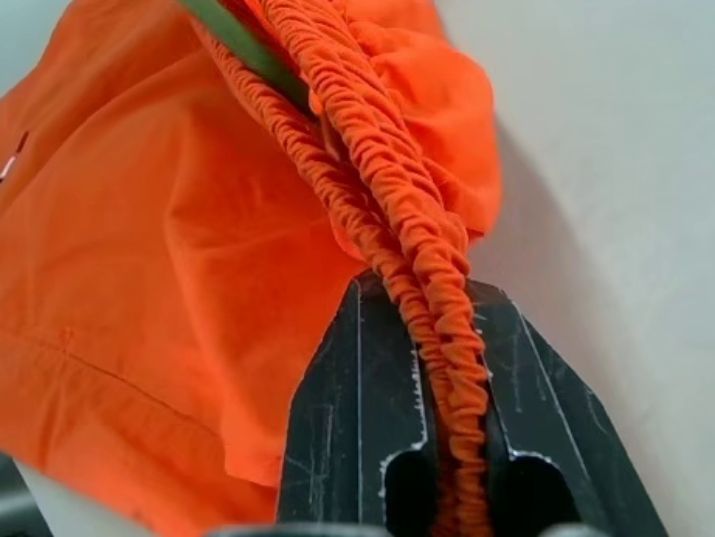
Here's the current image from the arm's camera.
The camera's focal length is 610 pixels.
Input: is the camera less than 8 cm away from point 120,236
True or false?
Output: false
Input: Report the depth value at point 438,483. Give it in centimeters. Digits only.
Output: 6.4
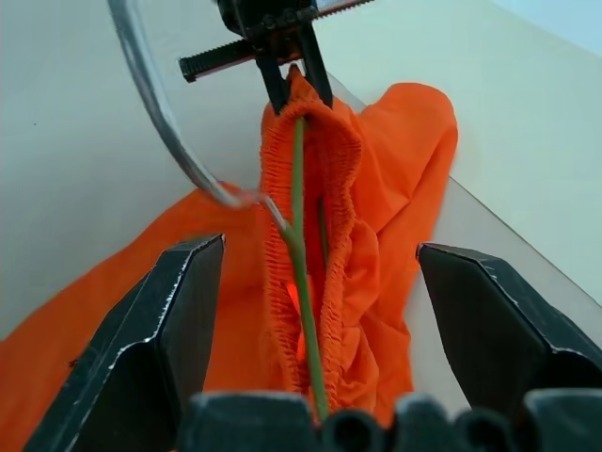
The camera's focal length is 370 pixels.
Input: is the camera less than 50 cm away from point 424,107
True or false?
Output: true
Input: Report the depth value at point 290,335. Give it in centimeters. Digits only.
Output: 12.9
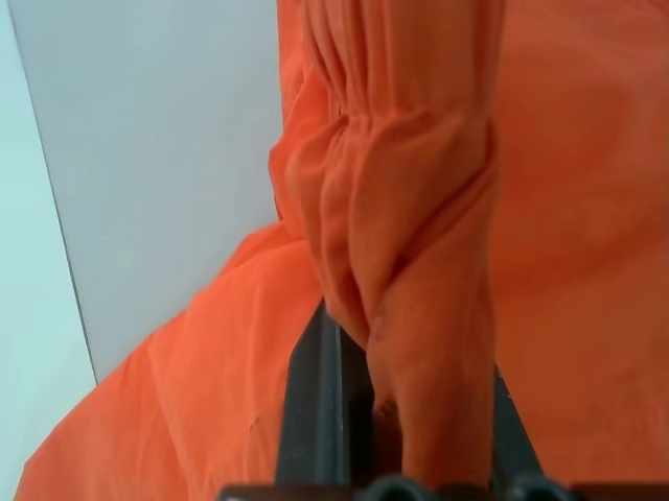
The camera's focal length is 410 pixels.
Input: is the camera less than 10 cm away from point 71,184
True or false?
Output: false
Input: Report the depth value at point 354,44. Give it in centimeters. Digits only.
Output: 6.4
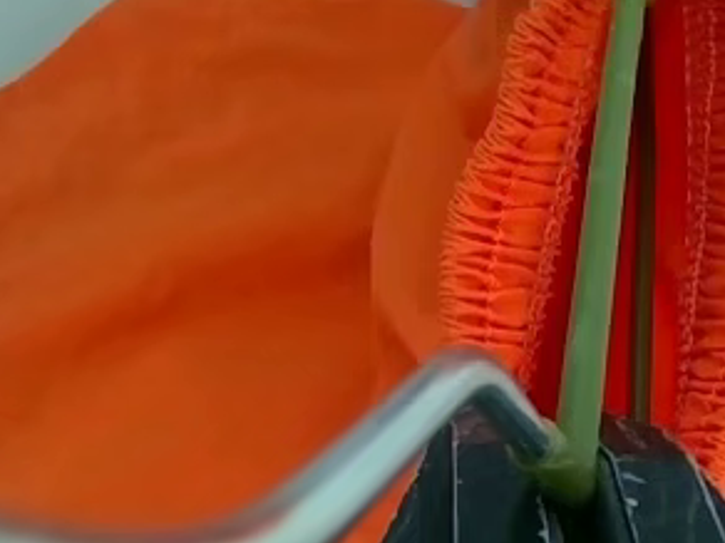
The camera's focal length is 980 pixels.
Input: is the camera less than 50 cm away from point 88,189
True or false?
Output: true
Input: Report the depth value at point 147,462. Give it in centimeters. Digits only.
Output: 23.7
